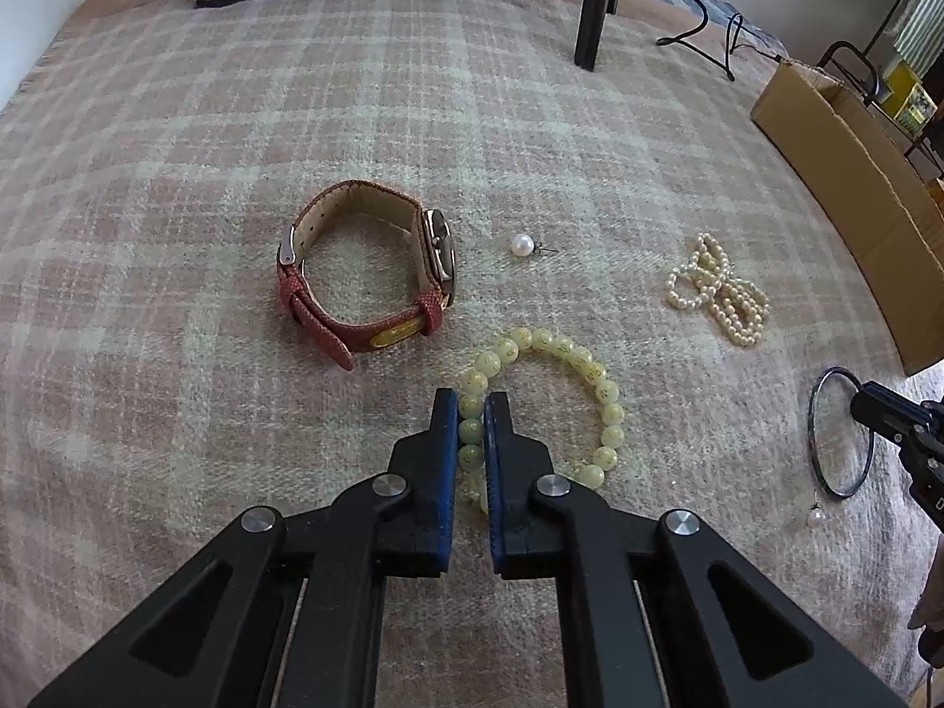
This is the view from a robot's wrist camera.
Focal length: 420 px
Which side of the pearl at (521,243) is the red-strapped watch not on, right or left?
right

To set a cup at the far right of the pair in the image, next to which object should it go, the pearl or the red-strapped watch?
the pearl

